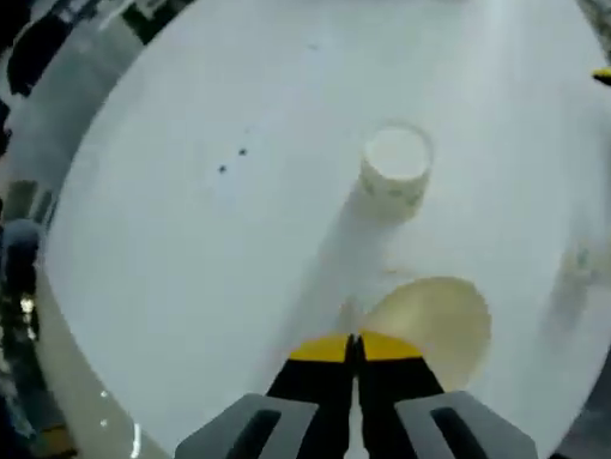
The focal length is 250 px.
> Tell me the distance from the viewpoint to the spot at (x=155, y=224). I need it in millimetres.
321 mm
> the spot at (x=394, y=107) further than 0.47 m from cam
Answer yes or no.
No
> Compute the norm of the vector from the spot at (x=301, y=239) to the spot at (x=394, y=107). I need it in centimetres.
18.9 cm
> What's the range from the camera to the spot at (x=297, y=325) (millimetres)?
247 mm
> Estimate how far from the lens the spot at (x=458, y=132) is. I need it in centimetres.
24.0 cm
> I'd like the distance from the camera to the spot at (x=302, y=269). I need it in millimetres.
256 mm
